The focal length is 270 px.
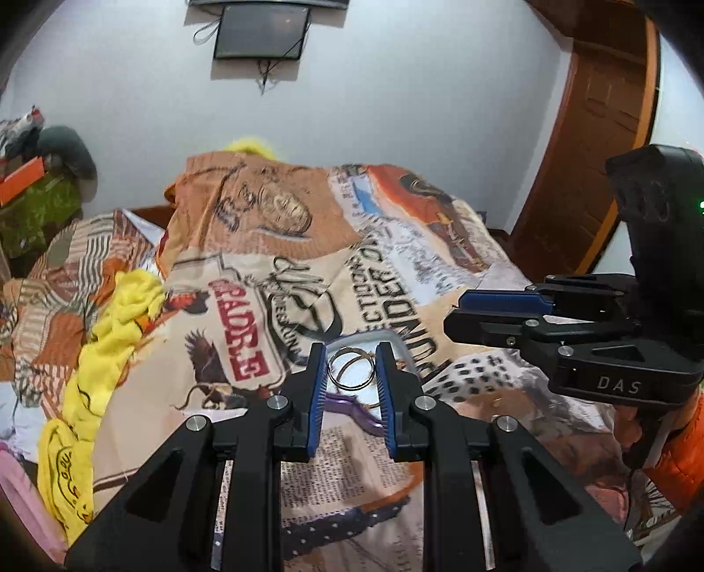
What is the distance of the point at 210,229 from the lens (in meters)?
0.431

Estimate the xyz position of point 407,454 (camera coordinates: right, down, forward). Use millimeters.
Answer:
(16, 50, 66)

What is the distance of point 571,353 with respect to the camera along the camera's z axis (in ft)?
0.246

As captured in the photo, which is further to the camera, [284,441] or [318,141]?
[318,141]

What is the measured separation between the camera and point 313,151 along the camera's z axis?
1283 mm

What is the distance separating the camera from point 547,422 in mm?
183

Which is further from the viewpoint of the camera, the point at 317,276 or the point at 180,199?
the point at 180,199

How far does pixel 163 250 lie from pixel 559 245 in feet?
7.325

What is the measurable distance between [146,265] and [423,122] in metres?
1.509

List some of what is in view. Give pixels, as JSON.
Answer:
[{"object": "wooden door", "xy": [607, 132]}, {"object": "tray", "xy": [396, 346]}, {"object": "gold ring", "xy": [351, 368]}, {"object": "yellow cloth", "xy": [110, 335]}]

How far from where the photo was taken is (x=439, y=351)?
0.910 ft

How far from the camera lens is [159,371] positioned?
20.2cm

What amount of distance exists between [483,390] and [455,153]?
1693 millimetres

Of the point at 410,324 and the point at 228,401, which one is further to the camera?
the point at 410,324

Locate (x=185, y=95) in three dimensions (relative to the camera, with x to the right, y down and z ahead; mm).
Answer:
(-782, -882, 851)

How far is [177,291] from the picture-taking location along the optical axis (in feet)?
0.894

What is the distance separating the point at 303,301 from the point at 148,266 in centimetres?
41.2

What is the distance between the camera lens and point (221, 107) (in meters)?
0.967
